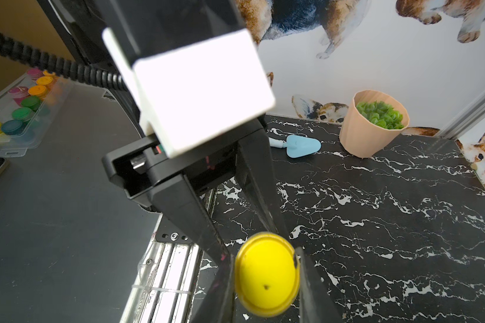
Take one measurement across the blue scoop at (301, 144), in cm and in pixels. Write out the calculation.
Physical span ≈ 10.5 cm
Opposite edges: (280, 148), (320, 142)
Span in pixels = sqrt((320 - 280)^2 + (148 - 142)^2) = 40 px
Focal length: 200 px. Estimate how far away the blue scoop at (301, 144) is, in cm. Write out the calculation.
Distance = focal length * physical span / span in pixels = 200 * 10.5 / 40 = 52.5 cm
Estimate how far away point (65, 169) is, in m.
0.410
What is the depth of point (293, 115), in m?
0.651
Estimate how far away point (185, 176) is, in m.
0.109
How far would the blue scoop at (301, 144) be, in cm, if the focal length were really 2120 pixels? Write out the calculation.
Distance = focal length * physical span / span in pixels = 2120 * 10.5 / 40 = 556.5 cm
